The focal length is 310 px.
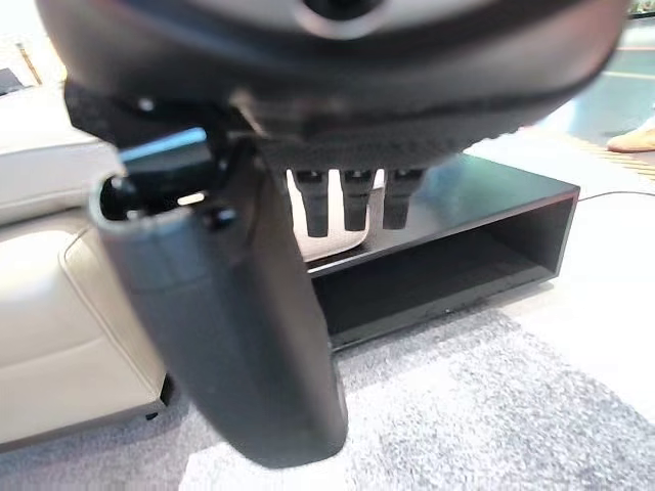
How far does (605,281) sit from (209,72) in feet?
2.58

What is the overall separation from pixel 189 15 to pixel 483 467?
19.17 inches

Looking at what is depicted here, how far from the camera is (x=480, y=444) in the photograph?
15.51 inches

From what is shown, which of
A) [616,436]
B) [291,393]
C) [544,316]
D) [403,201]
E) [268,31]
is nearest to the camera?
[268,31]

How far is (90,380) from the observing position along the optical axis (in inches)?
16.98

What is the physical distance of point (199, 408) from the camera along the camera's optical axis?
7.0 cm

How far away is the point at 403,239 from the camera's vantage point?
0.48 metres

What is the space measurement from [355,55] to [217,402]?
70 millimetres

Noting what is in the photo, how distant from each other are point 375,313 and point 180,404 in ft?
1.25

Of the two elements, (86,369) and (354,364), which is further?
(354,364)

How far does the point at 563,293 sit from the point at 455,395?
12.83 inches

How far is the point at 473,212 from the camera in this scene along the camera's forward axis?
0.50 meters

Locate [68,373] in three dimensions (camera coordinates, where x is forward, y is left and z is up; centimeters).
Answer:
(42.1, 35.4, -16.4)

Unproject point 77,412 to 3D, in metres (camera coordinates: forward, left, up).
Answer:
(0.450, 0.365, -0.233)

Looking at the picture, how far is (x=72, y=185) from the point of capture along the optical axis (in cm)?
39.4

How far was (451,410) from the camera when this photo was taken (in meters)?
0.44

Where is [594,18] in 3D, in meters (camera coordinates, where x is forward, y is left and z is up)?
(0.042, -0.038, 0.033)

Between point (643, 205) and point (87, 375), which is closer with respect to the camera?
point (87, 375)

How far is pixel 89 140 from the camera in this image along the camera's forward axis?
0.37m

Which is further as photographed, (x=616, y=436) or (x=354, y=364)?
(x=354, y=364)

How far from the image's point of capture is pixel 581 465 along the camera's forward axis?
1.154 feet

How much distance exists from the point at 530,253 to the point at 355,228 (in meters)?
0.62

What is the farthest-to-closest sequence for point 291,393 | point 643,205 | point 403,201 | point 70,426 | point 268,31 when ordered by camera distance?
point 643,205, point 70,426, point 403,201, point 291,393, point 268,31
